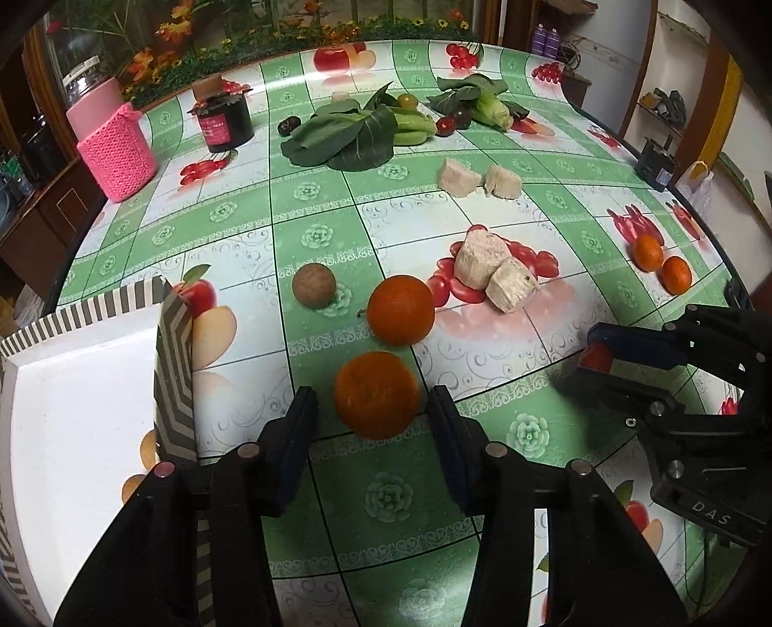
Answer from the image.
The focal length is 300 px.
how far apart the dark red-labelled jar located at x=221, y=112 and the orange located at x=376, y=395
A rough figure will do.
They're about 12in apart.
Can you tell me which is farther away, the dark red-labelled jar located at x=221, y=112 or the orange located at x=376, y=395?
The dark red-labelled jar is further away.
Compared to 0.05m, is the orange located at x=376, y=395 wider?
No.
